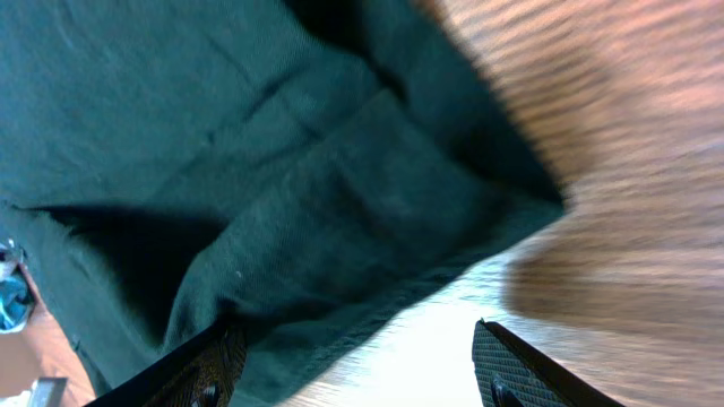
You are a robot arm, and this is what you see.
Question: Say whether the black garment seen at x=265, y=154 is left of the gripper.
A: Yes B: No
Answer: A

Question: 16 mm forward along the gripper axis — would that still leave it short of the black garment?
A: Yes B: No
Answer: A

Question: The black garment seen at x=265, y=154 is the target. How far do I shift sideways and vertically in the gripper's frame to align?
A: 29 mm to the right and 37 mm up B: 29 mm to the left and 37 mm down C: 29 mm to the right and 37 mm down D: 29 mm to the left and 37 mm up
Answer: D

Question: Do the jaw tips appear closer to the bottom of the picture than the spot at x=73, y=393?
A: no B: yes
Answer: A

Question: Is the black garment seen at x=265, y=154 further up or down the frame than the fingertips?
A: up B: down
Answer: A

